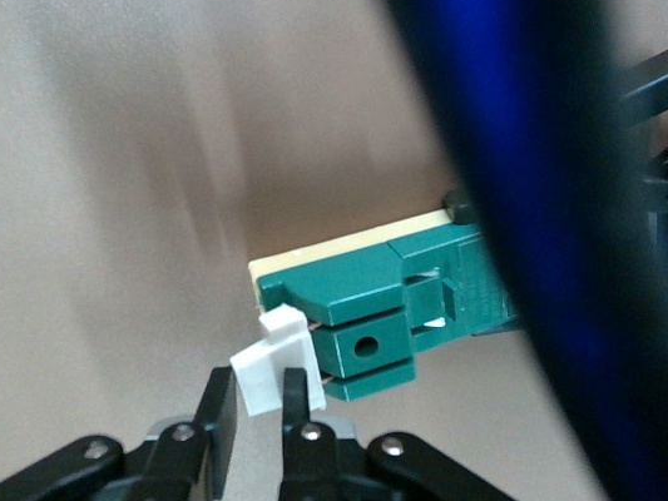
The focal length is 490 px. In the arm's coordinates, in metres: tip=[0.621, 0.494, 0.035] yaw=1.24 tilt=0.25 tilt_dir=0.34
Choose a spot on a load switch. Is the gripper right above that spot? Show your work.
Load switch: at (387, 309)
Where the gripper would land: (258, 400)
Gap right in the image ≈ 0.045 m
Gap up in the image ≈ 0.029 m
Image right, in the arm's axes = (cos(yaw), sin(yaw)) = (cos(1.24), sin(1.24)) = (0.325, 0.946)
Image up, in the arm's axes = (-sin(yaw), cos(yaw)) = (-0.946, 0.325)
Move = gap right · image right + gap up · image up = 0.045 · (0.325, 0.946) + 0.029 · (-0.946, 0.325) = (-0.013, 0.052) m
New position = tip + move = (0.621, 0.494) + (-0.013, 0.052) = (0.608, 0.546) m
Length of the move = √((-0.013)² + 0.052²) = 0.054 m
Lined up (within 0.02 m)? 0.054 ≥ 0.02, so no
